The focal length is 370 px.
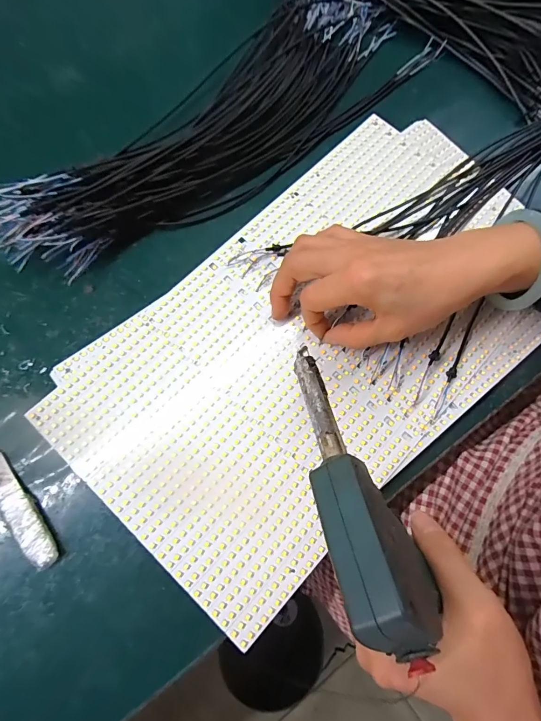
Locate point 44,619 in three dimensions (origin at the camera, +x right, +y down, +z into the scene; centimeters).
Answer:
(-16.0, 18.4, 26.7)

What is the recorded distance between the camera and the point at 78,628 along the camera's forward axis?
0.863ft

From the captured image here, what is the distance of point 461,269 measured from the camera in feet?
0.778

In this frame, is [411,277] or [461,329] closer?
[411,277]

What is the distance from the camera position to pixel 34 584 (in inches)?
10.93

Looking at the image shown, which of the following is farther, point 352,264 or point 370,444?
point 370,444

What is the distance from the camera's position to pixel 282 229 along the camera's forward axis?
0.346 meters

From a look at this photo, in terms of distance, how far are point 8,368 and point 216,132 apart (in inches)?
11.26

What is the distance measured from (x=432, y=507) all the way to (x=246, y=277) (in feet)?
0.899

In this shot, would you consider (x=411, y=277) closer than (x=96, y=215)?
Yes

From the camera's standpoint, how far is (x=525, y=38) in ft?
1.300

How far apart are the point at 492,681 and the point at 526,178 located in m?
0.410

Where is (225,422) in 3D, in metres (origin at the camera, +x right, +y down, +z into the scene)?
(-0.034, 0.049, 0.292)

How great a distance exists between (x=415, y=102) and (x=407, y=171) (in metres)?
0.121

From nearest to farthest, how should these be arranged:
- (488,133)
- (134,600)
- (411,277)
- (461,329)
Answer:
(411,277), (134,600), (461,329), (488,133)

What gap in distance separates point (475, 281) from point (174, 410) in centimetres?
23.5

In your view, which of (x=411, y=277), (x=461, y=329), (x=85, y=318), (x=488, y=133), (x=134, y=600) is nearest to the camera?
(x=411, y=277)

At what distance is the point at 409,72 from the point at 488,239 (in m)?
0.290

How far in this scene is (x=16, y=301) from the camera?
34.8 centimetres

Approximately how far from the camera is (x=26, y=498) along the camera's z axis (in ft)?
0.962

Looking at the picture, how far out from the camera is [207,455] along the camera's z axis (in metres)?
0.284

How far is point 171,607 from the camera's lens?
0.271 meters

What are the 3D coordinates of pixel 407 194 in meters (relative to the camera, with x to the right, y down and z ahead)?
(0.131, -0.157, 0.354)
